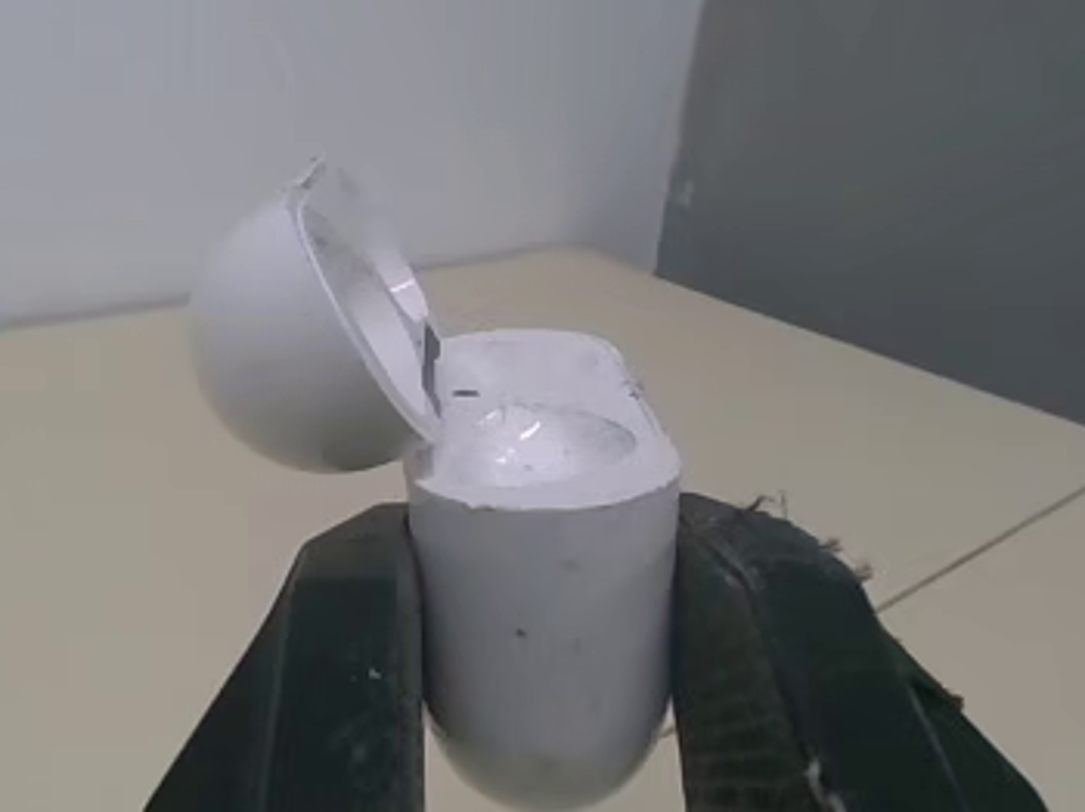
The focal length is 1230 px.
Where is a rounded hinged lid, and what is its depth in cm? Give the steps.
Position in the image: (311, 330)
Opposite edges: (247, 217), (378, 463)
Apparent size = sqrt((378 - 247)^2 + (463 - 217)^2) = 279 px
Physical size ≈ 2.0 cm
Depth = focal length * physical size / apparent size = 1230 * 2.0 / 279 = 8.8 cm
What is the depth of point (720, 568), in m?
0.08
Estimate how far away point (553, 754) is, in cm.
8.7
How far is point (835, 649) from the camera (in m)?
0.07
